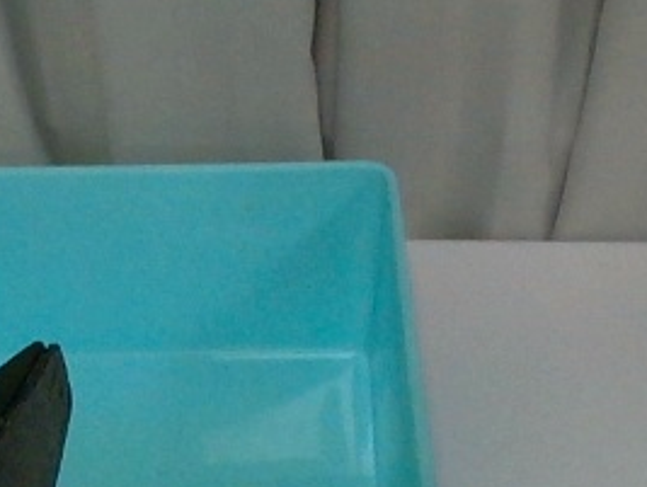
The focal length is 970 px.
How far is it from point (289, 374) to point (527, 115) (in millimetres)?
175

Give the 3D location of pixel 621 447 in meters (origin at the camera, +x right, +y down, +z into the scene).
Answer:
(0.129, 0.087, 0.423)

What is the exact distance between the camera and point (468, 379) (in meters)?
0.456

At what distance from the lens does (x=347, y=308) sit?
17.65 inches

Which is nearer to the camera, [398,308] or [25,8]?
[398,308]

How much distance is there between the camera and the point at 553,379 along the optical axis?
45.5 centimetres

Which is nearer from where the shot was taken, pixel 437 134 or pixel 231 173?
pixel 231 173

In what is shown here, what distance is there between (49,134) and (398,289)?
245 millimetres

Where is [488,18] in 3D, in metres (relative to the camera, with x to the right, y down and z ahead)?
(0.078, -0.107, 0.448)

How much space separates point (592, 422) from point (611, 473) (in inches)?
1.11

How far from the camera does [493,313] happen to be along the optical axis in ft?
1.610

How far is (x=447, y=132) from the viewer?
0.495m

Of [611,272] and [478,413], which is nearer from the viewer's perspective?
[478,413]

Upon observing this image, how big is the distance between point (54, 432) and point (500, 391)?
36.7 centimetres

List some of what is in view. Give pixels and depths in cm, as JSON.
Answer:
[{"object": "teal bin", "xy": [398, 282], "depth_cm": 33.8}]

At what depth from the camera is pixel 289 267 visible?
0.433 metres

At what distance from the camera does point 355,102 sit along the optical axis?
0.481 meters

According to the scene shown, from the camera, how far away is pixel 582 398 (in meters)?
0.445
